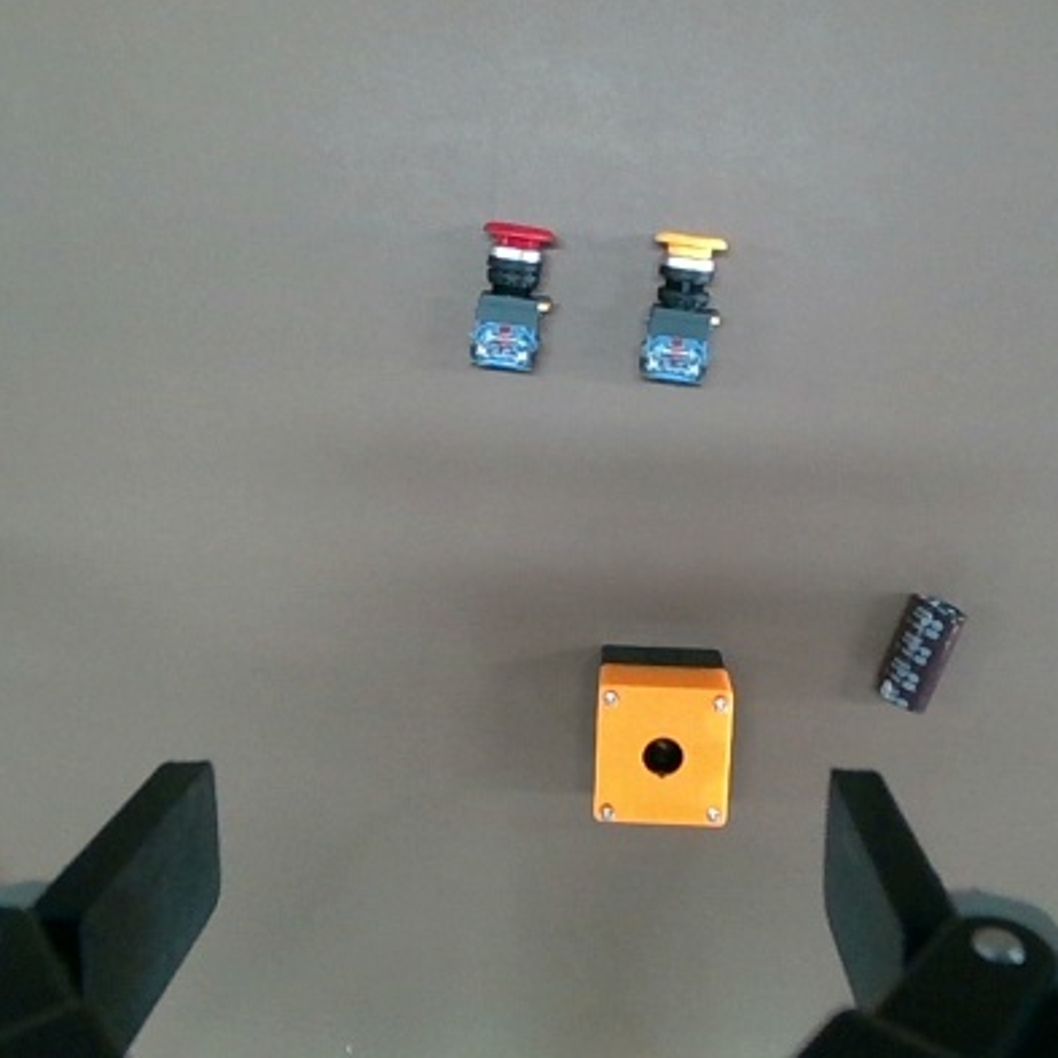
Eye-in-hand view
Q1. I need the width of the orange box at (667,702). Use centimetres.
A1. I'd put it at 7.2 cm.

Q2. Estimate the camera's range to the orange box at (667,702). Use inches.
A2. 21.8 in from the camera.

